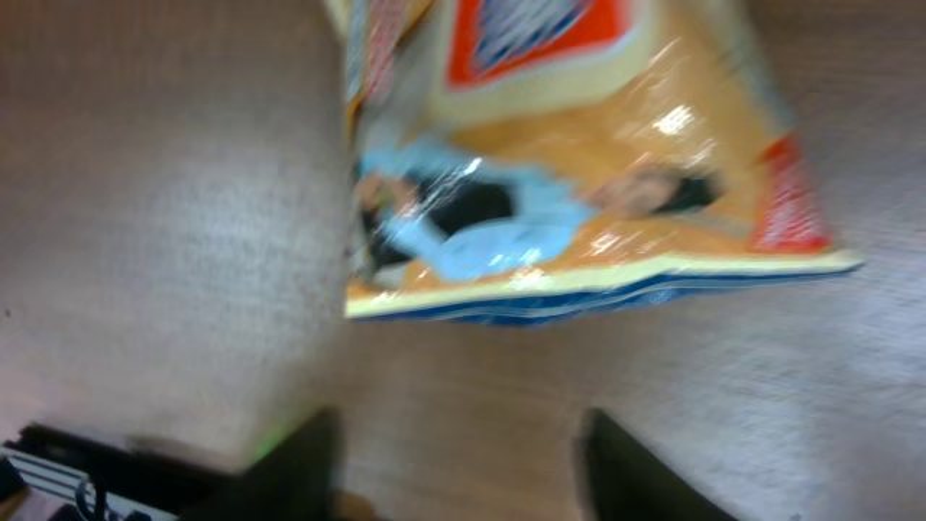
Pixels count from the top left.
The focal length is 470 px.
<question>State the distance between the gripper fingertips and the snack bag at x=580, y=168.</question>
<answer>I estimate 5.8 cm.</answer>
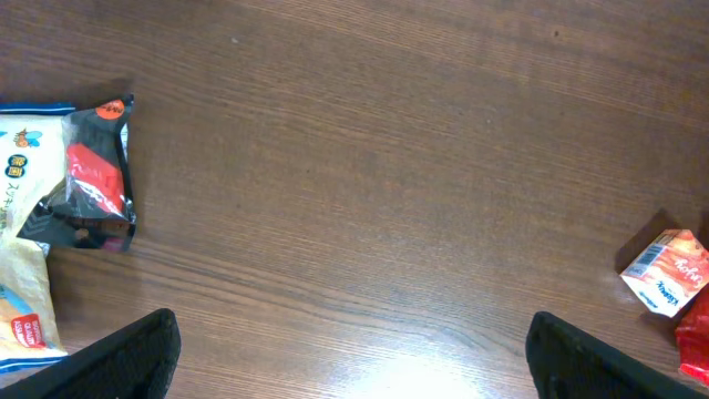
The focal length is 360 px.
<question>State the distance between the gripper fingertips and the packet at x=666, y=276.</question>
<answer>I estimate 41.6 cm.</answer>
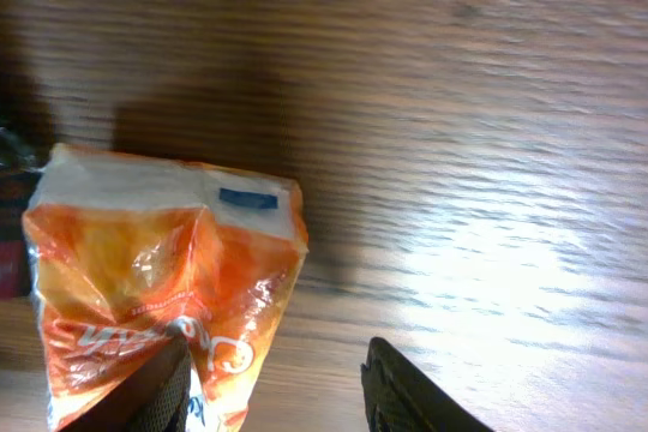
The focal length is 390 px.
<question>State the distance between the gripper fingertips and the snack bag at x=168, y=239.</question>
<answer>I estimate 4.3 cm.</answer>
